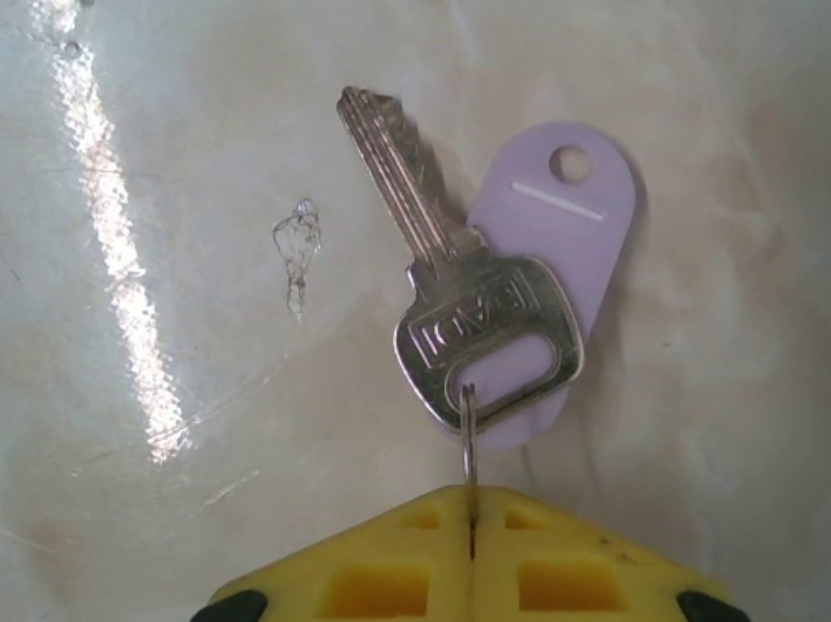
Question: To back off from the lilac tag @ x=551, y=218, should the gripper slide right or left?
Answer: left

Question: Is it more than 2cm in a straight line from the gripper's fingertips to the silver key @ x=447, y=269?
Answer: yes

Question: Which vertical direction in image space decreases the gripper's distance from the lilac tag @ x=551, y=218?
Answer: up

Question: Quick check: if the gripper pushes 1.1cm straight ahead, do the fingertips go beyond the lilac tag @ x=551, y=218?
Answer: no

